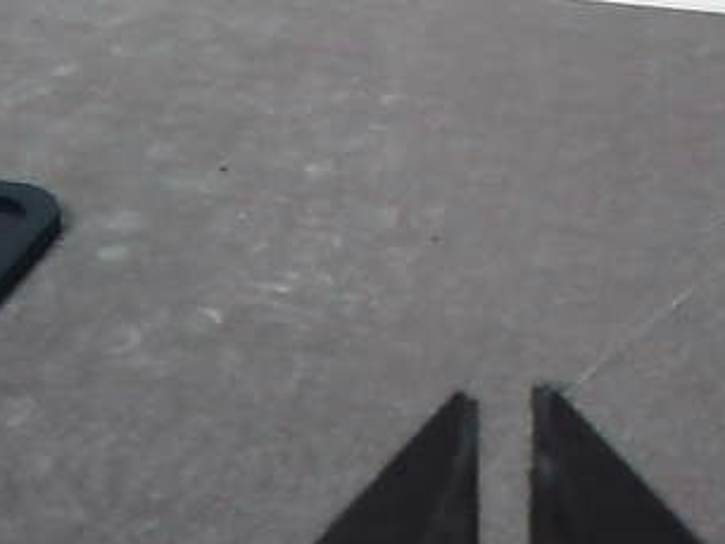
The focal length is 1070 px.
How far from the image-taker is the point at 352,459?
1.078ft

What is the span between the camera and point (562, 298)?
0.400 metres

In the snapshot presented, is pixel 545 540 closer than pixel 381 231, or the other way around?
pixel 545 540

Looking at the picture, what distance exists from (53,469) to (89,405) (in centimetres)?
2.8

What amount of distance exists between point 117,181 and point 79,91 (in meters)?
0.097

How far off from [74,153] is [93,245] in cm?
7.9

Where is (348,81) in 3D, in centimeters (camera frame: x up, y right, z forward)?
(10.0, -0.8, 56.6)

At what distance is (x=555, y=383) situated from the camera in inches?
14.07

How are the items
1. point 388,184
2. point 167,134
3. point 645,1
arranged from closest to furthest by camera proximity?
1. point 388,184
2. point 167,134
3. point 645,1

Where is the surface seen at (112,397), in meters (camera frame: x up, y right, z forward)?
(-0.038, -0.076, 0.352)

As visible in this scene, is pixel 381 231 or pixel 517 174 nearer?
pixel 381 231

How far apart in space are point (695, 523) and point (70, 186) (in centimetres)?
28.8

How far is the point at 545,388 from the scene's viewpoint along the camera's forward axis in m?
0.355

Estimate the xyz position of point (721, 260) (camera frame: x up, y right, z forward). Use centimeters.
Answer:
(0.4, 14.4, 42.1)

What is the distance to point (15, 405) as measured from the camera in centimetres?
35.0

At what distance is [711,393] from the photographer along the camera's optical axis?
35.3cm

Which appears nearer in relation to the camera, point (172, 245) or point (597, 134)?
point (172, 245)

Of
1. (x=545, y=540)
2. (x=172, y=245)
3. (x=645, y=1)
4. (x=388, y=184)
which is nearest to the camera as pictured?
(x=545, y=540)

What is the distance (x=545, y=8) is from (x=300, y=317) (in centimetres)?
36.8

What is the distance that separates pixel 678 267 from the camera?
1.371 feet

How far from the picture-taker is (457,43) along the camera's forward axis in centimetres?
61.5

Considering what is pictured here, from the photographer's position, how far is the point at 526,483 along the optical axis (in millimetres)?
319

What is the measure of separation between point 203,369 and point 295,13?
0.342 meters
